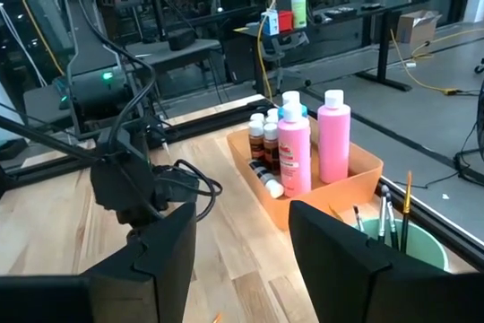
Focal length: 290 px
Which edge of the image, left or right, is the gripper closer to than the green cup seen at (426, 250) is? left
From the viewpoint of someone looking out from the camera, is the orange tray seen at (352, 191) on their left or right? right
